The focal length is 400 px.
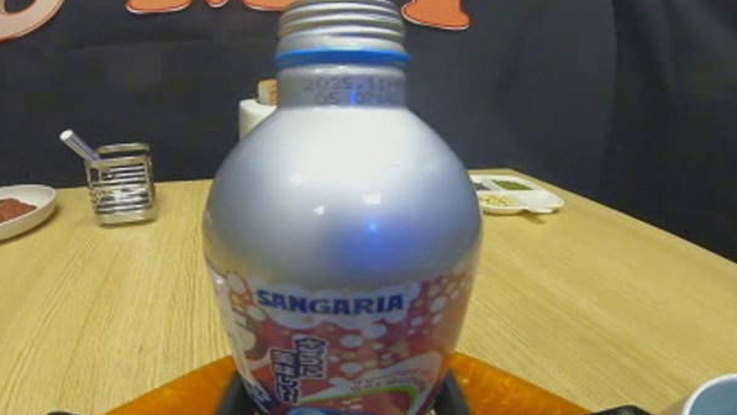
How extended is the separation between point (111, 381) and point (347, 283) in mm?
195

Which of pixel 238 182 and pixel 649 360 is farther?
pixel 649 360

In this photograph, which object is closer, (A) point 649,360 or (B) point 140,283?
(A) point 649,360

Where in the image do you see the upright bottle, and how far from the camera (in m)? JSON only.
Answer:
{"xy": [343, 250], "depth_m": 0.073}

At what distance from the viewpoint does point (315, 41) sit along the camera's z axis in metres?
0.080

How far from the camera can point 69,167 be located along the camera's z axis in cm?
53.6

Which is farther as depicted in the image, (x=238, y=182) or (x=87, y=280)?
(x=87, y=280)

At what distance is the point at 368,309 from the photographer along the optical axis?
3.01 inches

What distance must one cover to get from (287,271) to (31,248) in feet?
1.342

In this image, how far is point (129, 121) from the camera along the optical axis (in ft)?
1.782

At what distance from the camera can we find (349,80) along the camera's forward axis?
0.272 feet

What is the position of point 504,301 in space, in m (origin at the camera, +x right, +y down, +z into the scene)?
(0.102, 0.079, 0.281)

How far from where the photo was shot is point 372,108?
0.283 ft

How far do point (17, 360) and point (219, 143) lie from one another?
0.496 metres

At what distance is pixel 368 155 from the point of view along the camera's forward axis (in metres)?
0.080

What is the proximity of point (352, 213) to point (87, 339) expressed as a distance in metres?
0.240

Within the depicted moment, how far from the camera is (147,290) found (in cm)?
26.6

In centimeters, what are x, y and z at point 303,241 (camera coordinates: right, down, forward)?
(-1.2, 0.7, 7.3)
